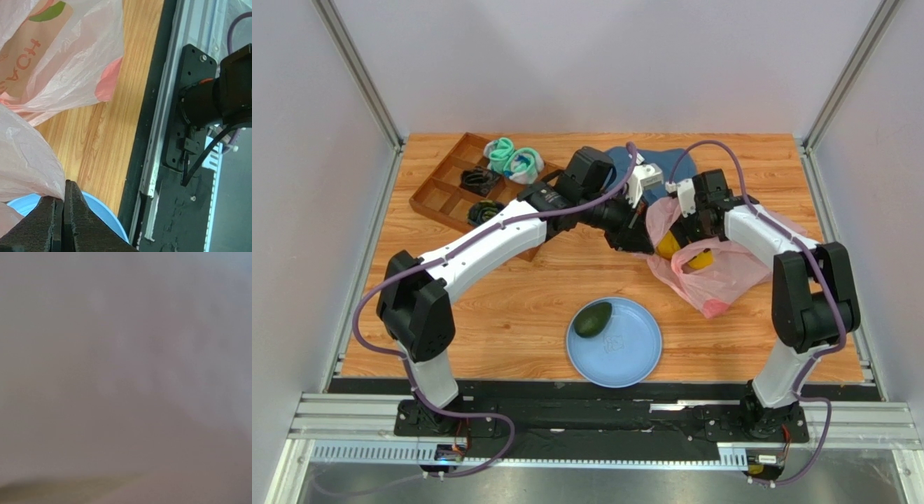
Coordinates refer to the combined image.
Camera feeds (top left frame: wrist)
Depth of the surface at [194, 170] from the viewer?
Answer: 487 millimeters
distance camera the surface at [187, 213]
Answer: 476 millimeters
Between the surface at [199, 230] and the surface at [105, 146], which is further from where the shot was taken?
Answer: the surface at [199, 230]
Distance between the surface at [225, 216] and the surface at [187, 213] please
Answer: 84 millimeters
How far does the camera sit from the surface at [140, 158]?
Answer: 460 millimeters
